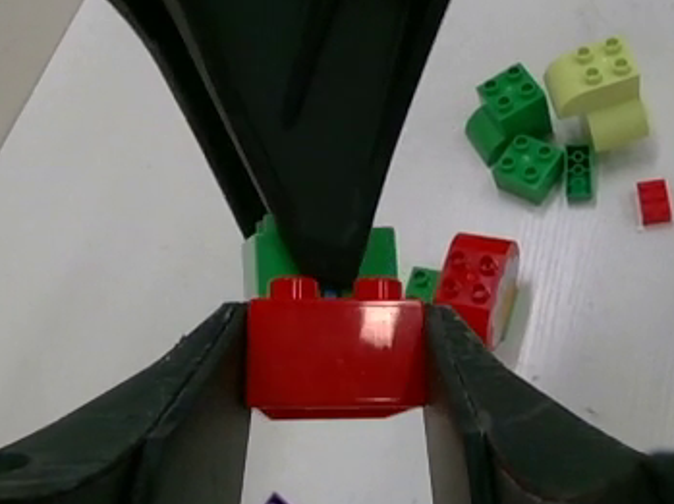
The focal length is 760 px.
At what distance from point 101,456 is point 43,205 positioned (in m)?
0.57

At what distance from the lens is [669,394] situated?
380 millimetres

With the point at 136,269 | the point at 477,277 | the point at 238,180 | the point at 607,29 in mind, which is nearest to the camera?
the point at 238,180

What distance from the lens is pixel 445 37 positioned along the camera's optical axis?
537 mm

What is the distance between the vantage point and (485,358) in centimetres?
11.0

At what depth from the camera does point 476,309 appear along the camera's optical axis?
0.39m

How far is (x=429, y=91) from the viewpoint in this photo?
521 millimetres

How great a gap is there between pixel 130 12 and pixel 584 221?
324 millimetres

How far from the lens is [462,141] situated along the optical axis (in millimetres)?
492

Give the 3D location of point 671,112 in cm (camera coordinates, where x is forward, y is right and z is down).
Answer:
(44.9, 20.3, -8.4)

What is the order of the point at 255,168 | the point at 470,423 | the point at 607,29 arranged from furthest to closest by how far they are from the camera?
the point at 607,29, the point at 255,168, the point at 470,423

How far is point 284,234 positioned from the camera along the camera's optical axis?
0.16 meters

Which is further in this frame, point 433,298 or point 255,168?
point 433,298

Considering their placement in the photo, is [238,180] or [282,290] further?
[238,180]

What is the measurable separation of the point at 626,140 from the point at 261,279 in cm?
33.4

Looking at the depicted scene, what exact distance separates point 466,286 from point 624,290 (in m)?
0.09

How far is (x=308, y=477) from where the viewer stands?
428 millimetres

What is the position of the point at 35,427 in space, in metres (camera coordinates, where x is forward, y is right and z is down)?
(0.509, -0.200, 0.117)

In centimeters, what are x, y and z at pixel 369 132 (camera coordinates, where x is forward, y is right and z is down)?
(16.2, 0.7, -2.6)

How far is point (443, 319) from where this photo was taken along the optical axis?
0.13 m

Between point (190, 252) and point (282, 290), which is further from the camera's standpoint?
point (190, 252)

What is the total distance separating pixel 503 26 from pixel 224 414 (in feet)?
1.53

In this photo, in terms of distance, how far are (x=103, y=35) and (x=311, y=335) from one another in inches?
24.04
